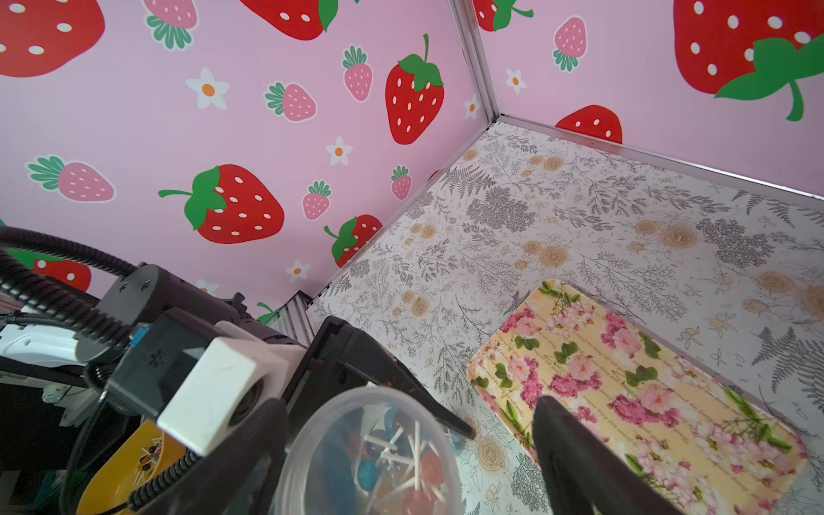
Along the line the hand is pointing, how far ahead of the fingertips does the rose-patterned tray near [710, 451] lie, in inches? Roughly is fine.
=> ~5 inches.
Right or left: which way to slide the gripper toward the rose-patterned tray?
=> Right.
Tell me the up/down offset of the rose-patterned tray relative to the end effector's line of sight in the wrist image. Measure in inches. Roughly is fine.
=> 9 inches down.
